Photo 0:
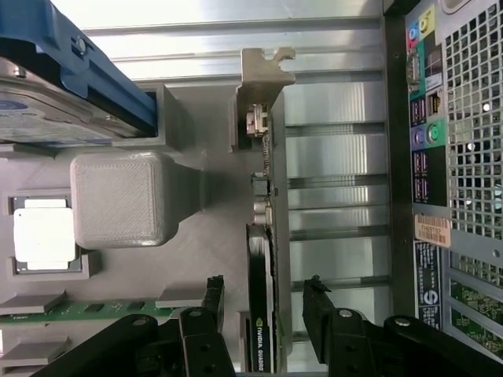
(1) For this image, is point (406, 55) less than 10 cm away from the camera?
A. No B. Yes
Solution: A
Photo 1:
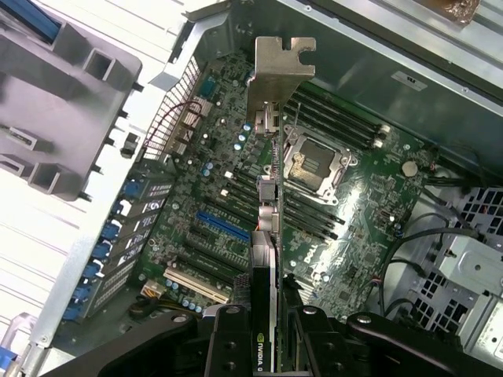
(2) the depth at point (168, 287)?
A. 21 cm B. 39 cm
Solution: B
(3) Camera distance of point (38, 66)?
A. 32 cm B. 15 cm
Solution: A
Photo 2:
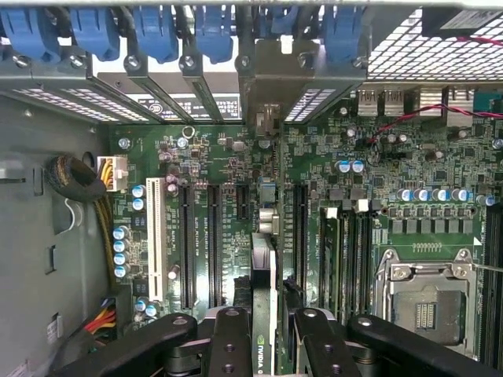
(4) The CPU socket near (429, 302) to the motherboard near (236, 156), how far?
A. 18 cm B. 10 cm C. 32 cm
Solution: A
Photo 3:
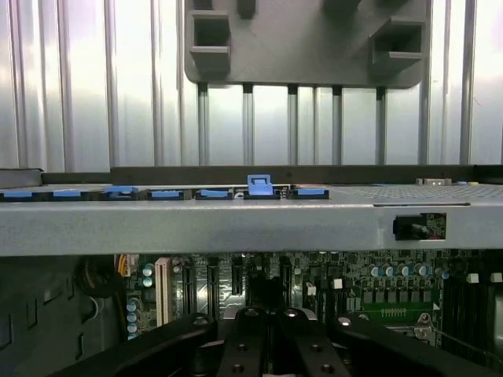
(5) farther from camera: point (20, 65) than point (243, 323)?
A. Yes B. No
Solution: A
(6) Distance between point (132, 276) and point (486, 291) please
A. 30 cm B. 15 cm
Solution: A
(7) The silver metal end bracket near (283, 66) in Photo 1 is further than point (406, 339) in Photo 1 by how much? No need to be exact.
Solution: 3 cm
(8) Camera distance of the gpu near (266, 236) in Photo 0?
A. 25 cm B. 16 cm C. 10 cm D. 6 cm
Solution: B
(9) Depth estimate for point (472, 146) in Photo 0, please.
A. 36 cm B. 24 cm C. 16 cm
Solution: C
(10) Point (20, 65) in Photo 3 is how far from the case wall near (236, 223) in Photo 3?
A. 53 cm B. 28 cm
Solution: B
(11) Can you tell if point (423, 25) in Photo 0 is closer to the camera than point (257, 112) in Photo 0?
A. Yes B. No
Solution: B
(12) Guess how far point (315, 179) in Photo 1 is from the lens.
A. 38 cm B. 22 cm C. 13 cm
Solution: A
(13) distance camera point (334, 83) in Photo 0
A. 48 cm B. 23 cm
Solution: B
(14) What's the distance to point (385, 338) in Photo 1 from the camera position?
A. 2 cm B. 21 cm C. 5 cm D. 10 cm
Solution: D
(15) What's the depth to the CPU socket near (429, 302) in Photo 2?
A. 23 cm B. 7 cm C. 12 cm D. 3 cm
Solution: A
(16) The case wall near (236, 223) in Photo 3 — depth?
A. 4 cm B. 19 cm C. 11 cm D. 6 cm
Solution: C
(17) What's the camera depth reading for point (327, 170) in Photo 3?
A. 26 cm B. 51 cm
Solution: A
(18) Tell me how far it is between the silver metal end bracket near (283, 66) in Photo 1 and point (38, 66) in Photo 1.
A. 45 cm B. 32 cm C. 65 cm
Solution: B
